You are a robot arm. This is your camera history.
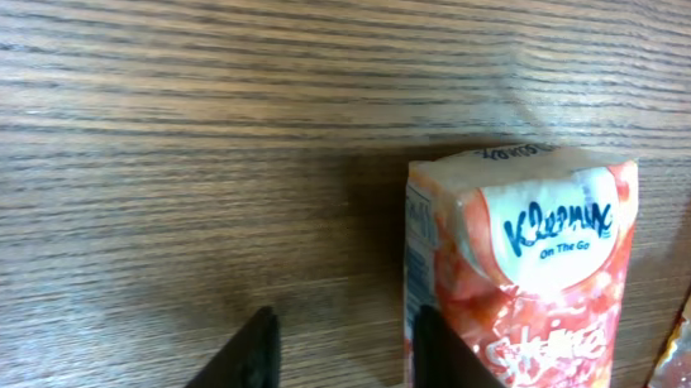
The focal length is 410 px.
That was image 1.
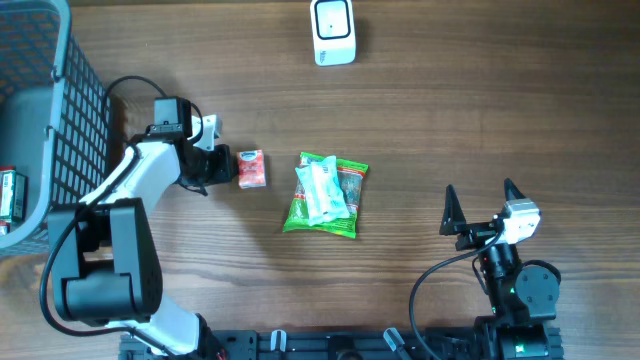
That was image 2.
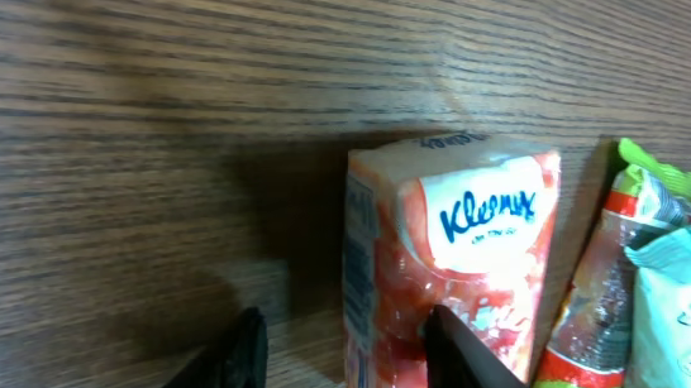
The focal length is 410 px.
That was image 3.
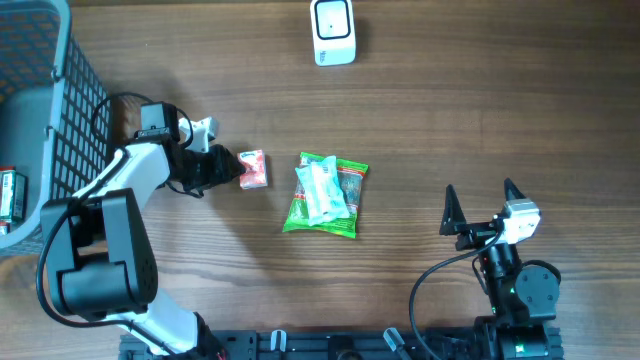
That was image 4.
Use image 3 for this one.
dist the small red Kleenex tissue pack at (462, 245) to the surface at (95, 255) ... 7.4 cm.
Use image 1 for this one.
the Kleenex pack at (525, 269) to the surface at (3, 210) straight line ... 10.7 cm.
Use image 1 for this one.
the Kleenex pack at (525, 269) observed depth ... 8.6 cm.
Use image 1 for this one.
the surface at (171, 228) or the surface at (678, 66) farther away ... The surface at (678, 66).
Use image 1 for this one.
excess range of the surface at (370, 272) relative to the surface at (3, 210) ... 3.0 cm.
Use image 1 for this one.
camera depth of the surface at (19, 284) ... 8.6 cm.
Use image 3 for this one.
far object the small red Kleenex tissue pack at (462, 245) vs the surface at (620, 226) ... The surface at (620, 226).
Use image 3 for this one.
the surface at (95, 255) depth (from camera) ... 8.1 cm.
